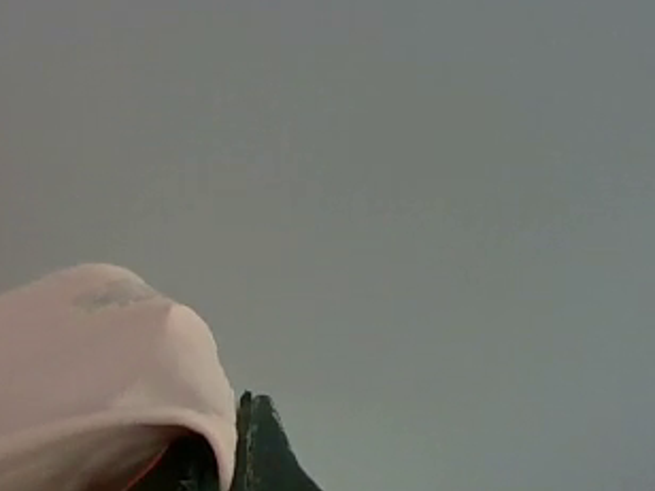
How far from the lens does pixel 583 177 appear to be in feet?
1.438

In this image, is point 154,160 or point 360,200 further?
point 360,200

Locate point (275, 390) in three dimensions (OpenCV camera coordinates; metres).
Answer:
(-0.033, 0.091, 0.521)

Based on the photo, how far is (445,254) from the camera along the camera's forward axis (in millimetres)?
460

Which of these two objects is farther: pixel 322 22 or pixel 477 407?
pixel 477 407

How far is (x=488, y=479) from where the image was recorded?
2.293 feet

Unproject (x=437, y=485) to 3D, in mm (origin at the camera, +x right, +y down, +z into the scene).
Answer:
(90, 200, 686)

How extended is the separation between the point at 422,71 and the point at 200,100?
3.78 inches

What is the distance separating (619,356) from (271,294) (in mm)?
281

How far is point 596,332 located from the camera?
0.561 m

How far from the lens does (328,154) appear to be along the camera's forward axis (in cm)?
38.4

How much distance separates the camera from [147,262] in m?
0.410

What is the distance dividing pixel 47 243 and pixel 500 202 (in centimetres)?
23.0

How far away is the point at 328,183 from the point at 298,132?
3.7cm

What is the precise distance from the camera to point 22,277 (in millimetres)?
396

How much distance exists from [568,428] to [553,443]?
0.075ft

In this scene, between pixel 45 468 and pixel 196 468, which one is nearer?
pixel 196 468

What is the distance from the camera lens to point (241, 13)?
0.320 metres

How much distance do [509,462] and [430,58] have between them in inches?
16.83

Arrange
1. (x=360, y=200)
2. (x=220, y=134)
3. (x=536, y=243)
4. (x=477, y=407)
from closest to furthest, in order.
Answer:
1. (x=220, y=134)
2. (x=360, y=200)
3. (x=536, y=243)
4. (x=477, y=407)

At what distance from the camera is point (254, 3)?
0.318 metres

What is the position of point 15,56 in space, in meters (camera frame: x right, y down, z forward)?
(-0.118, -0.071, 0.310)

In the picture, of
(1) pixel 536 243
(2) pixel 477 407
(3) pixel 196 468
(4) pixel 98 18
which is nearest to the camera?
(3) pixel 196 468
